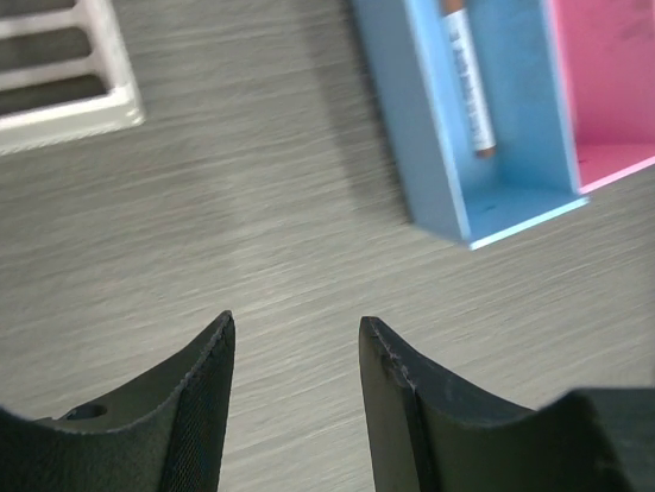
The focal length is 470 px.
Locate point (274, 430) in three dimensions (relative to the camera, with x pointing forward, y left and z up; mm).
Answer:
(319, 37, -129)

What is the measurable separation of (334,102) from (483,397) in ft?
0.798

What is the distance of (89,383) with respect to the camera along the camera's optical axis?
0.901 ft

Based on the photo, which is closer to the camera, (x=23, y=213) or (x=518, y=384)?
(x=23, y=213)

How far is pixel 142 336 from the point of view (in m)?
0.280

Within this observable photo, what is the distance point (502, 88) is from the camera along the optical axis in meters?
0.294

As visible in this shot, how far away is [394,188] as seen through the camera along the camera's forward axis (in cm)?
31.5

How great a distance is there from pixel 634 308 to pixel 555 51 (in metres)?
0.263

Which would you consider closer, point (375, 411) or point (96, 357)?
point (375, 411)

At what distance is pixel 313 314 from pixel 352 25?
184 millimetres

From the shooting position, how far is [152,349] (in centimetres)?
28.4

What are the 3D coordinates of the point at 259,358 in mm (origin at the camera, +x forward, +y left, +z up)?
(307, 45, -75)

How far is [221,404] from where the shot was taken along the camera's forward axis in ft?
0.370

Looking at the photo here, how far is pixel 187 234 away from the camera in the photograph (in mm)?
279

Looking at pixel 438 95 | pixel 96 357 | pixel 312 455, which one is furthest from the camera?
pixel 312 455

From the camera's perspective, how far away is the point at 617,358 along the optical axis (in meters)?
0.409

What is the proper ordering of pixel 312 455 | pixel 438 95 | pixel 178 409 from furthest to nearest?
pixel 312 455, pixel 438 95, pixel 178 409

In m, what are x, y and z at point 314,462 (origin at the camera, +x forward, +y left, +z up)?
(0.333, 0.010, -0.158)

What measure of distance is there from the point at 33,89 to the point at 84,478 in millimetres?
255

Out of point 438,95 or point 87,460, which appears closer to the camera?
point 87,460

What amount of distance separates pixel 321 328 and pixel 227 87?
16.4 cm

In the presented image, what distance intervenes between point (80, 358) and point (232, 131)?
0.536 feet

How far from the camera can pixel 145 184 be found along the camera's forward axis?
10.50 inches
